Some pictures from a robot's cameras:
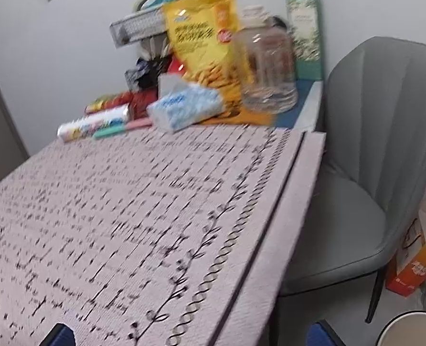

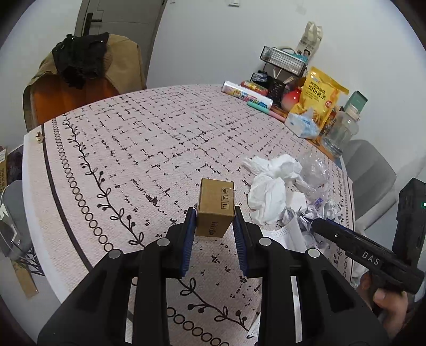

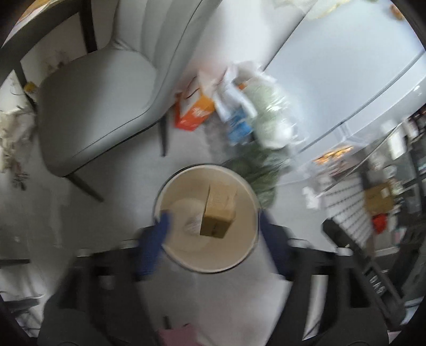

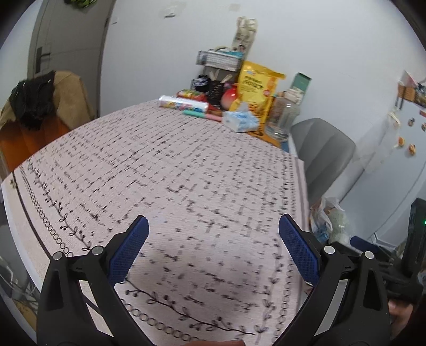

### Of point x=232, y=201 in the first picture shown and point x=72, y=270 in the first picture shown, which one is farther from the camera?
point x=232, y=201 in the first picture shown

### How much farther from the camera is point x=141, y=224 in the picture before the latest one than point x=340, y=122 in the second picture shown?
17.1 cm

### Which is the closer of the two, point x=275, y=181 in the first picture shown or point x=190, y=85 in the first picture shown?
point x=275, y=181 in the first picture shown

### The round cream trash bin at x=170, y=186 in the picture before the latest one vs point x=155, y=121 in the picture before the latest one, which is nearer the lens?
the round cream trash bin at x=170, y=186 in the picture before the latest one

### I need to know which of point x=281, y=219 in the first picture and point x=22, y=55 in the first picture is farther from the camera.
point x=22, y=55 in the first picture

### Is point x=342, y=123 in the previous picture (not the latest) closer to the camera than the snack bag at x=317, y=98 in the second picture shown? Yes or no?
yes

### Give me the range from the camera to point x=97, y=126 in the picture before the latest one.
~29.6 cm

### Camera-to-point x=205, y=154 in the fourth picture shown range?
~42.3 cm

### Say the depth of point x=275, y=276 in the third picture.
~78.1 cm

